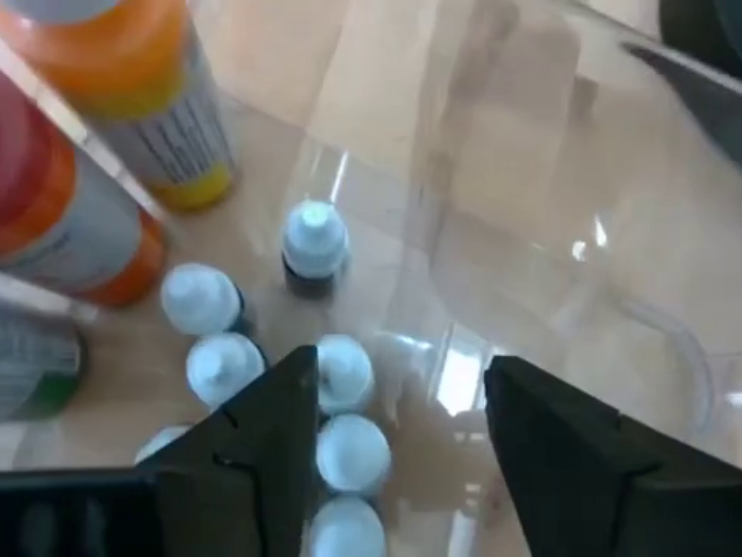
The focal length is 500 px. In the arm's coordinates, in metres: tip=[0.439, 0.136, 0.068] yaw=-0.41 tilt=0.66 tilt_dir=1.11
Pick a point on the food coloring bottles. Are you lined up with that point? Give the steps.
Food coloring bottles: at (313, 246)
Spot straight below the gripper: (389, 394)
Gap right in the image ≈ -0.022 m
Gap up in the image ≈ 0.031 m
Image right, in the arm's axes = (cos(yaw), sin(yaw)) = (cos(-0.41), sin(-0.41)) = (0.917, -0.399)
Image up, in the arm's axes = (-sin(yaw), cos(yaw)) = (0.399, 0.917)
Move = gap right × image right + gap up × image up = -0.022 × (0.917, -0.399) + 0.031 × (0.399, 0.917) = (-0.008, 0.037) m
Goal = tip + move = (0.439, 0.136) + (-0.008, 0.037) = (0.431, 0.173) m
Length of the move = √((-0.008)² + 0.037²) = 0.038 m
Lined up (within 0.02 m)? 0.038 ≥ 0.02, so no
